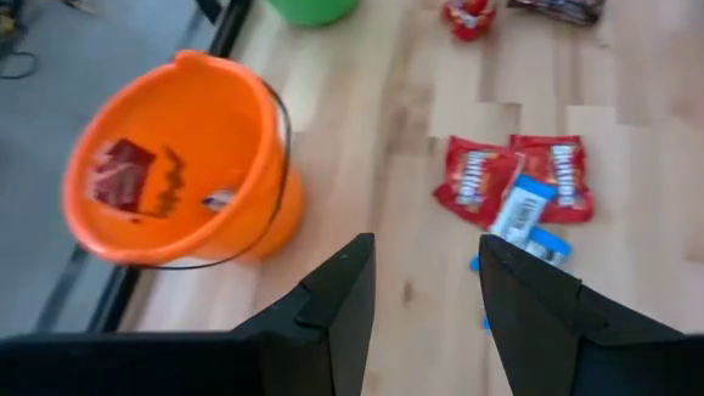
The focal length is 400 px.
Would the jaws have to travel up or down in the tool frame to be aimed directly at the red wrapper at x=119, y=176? down
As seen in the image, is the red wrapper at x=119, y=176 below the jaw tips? no
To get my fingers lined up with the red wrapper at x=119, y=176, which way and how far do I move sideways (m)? left: 0.238 m
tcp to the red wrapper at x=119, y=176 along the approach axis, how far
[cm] 21.0 cm
